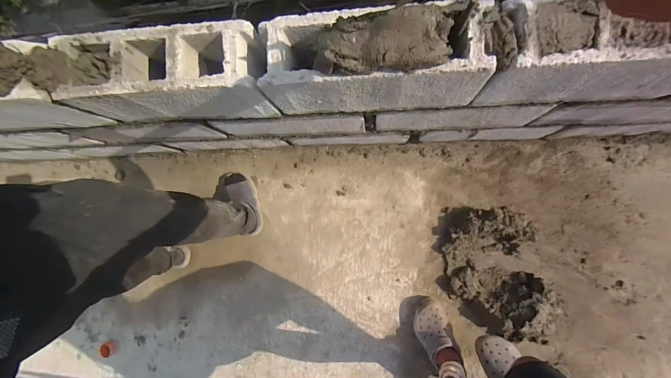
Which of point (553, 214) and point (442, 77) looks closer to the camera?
point (442, 77)

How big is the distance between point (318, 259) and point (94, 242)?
0.708 meters

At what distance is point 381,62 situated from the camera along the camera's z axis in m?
0.472

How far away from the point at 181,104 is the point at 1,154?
1.022 m

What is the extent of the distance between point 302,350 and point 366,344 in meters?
0.230

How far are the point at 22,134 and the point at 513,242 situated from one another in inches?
59.75

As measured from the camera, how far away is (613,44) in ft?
1.516

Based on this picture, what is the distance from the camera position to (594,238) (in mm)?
1006

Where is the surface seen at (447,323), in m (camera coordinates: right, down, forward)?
(0.381, 0.454, 1.034)

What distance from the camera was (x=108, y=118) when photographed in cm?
71.4

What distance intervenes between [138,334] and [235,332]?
412 mm

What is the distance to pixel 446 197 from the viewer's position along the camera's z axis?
1.069 meters

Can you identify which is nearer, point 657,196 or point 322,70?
point 322,70

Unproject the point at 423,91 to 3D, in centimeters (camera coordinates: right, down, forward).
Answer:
(16.7, -18.3, 57.5)

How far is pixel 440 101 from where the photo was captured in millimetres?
624

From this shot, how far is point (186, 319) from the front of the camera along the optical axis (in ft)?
3.873

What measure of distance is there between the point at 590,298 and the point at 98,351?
5.876 ft

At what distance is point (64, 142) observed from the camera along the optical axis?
938 millimetres

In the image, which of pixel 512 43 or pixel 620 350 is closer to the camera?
pixel 512 43

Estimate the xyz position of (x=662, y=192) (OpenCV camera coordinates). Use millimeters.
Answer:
(1037, 11, 968)

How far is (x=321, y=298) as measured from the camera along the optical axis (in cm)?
111.5
